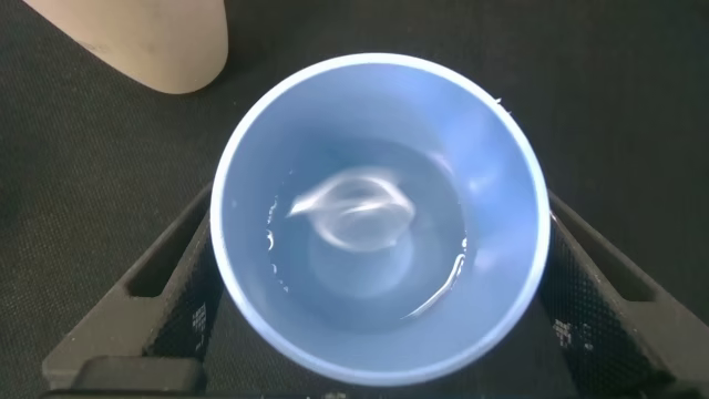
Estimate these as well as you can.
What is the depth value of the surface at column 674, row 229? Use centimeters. approximately 19.3 centimeters
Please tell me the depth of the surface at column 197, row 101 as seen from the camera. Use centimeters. approximately 19.6 centimeters
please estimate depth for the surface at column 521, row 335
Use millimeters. approximately 178 millimeters
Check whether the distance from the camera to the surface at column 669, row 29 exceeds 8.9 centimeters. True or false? true
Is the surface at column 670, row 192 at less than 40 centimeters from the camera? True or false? true
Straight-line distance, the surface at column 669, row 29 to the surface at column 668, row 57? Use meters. approximately 0.020 meters
